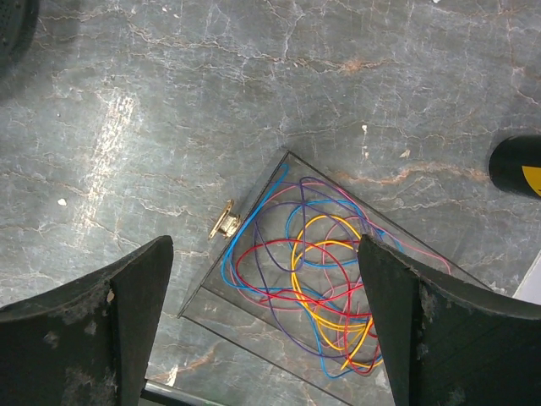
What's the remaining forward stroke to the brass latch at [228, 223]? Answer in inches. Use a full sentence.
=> The axial distance from the jaws to the brass latch at [228, 223] is 3.3 inches.
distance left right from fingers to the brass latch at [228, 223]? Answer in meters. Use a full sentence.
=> The side-to-side move that centers the gripper on the brass latch at [228, 223] is 0.031 meters to the left.
